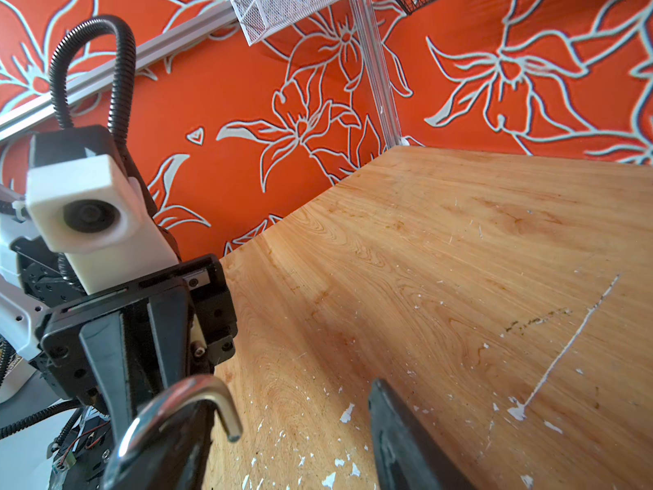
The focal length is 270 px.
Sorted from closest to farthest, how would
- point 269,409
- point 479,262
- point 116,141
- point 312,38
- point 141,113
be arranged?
point 116,141 → point 269,409 → point 479,262 → point 141,113 → point 312,38

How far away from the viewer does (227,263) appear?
2.054 feet

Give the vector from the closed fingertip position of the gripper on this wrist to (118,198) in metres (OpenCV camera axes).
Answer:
(-0.072, -0.065, 0.007)

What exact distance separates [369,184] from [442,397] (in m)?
0.478

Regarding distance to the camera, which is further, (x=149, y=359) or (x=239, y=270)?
(x=239, y=270)

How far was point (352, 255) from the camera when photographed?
48.0 cm

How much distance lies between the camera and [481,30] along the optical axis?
0.503 meters

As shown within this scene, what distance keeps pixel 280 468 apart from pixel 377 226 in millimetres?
372

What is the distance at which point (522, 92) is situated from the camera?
1.653 ft

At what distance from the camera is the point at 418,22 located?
0.587 m

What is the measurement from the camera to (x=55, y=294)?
0.669 feet

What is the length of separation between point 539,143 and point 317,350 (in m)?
0.508

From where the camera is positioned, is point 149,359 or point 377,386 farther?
point 149,359

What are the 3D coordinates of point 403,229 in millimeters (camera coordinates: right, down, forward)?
(125, -26, 485)

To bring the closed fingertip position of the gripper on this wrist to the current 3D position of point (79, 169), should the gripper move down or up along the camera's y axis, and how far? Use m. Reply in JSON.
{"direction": "up", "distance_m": 0.075}

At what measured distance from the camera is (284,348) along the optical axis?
375 millimetres

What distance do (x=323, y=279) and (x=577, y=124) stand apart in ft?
1.470

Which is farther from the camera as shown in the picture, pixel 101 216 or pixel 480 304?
pixel 480 304

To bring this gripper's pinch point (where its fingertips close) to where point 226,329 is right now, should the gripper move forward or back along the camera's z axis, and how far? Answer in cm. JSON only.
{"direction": "forward", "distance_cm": 9.3}

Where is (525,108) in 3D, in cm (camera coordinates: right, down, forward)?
(33.8, -22.1, 51.4)

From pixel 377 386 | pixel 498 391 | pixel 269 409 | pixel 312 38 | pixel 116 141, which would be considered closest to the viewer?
pixel 377 386

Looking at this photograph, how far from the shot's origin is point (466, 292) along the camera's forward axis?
348 millimetres

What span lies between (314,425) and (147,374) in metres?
0.206

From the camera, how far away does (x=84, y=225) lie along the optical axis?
10.4 centimetres

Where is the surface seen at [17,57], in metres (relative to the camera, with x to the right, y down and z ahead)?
(-0.560, -0.319, 0.419)

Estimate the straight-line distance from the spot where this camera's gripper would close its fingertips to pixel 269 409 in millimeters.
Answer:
258

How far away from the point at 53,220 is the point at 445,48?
684 millimetres
